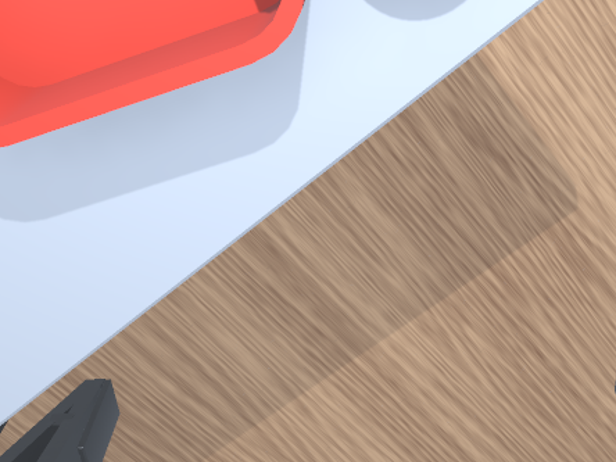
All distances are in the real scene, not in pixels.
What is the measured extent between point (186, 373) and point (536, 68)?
716 mm

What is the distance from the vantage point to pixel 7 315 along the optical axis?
39.3cm

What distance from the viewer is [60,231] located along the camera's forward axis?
37.0 centimetres

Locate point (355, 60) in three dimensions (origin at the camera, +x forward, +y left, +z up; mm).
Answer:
(325, -20, 69)

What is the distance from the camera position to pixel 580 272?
116.2 cm

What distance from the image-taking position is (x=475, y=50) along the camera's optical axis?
1.050 feet

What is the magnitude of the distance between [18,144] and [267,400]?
3.306 ft

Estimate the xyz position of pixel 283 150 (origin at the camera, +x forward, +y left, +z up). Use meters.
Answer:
(0.345, 0.010, 0.035)

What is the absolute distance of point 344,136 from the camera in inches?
13.38

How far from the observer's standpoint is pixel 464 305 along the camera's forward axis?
1.201 m

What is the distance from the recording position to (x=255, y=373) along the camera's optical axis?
128.4 cm

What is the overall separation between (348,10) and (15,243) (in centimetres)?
18.6

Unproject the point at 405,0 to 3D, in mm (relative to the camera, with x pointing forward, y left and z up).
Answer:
(313, -38, 90)

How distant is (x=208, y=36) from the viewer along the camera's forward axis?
1.004 feet

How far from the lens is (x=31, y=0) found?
1.052 ft
